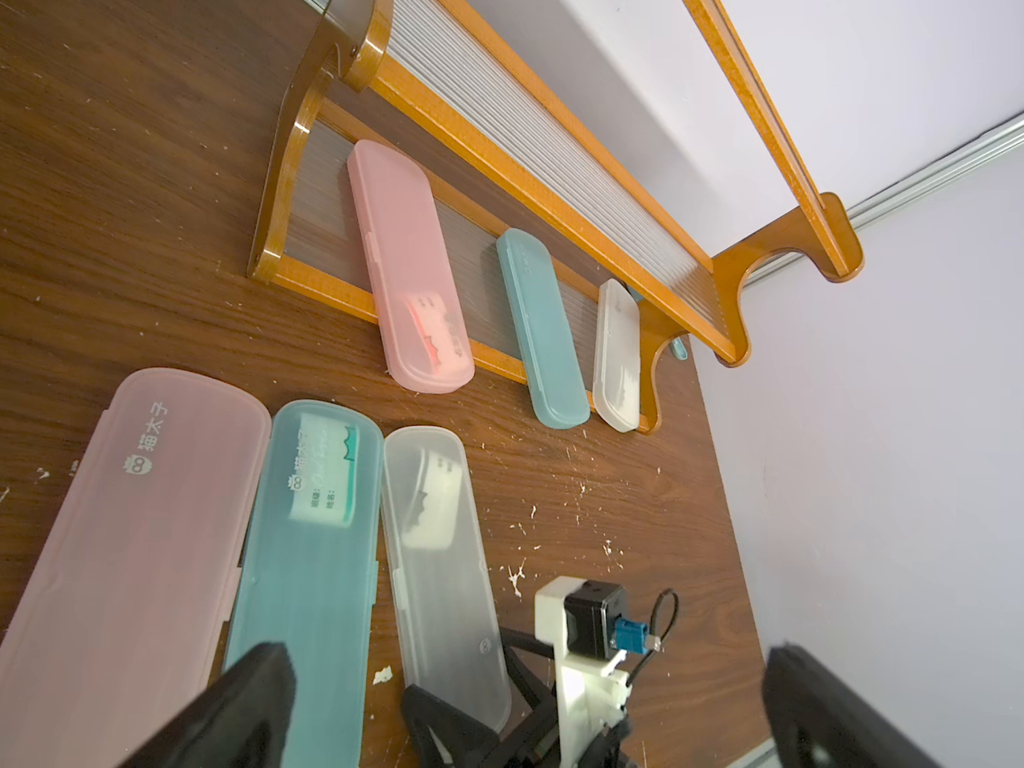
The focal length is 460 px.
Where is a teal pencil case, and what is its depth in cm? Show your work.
Pixel: (308, 585)
Edges: (241, 578), (375, 591)
Size in pixels = √((375 − 241)² + (591 − 578)²) = 135 px
Physical size ≈ 7.7 cm
Distance = focal length × physical size / size in pixels = 460 × 7.7 / 135 = 26.2 cm
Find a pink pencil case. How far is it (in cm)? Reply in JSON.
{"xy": [103, 658], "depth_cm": 20.4}
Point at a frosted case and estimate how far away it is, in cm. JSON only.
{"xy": [449, 633], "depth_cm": 32.5}
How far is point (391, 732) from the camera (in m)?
0.293
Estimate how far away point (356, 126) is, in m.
0.424
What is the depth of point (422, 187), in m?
0.438
